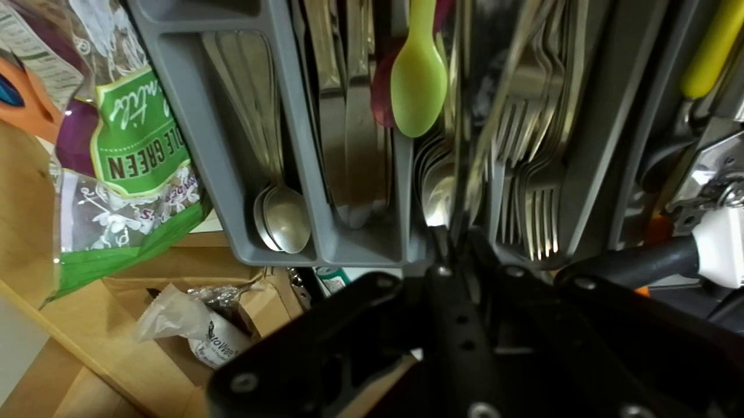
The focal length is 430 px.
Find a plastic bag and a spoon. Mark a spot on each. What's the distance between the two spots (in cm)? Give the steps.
Plastic bag: at (130, 205), depth ≈ 24.3 cm
Spoon: at (419, 71), depth ≈ 23.3 cm
Offset in the image plane ≈ 17.9 cm
Depth offset = 24.3 - 23.3 = 1.0 cm
Distance = sqrt(offset in the image plane^2 + depth offset^2) = sqrt(17.9^2 + 1.0^2) = 17.9 cm
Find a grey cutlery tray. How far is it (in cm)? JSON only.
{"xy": [386, 244], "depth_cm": 33.4}
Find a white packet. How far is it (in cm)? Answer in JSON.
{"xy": [176, 315], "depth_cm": 35.5}
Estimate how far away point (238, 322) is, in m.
0.457
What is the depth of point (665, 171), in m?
0.254
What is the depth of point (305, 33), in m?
0.235
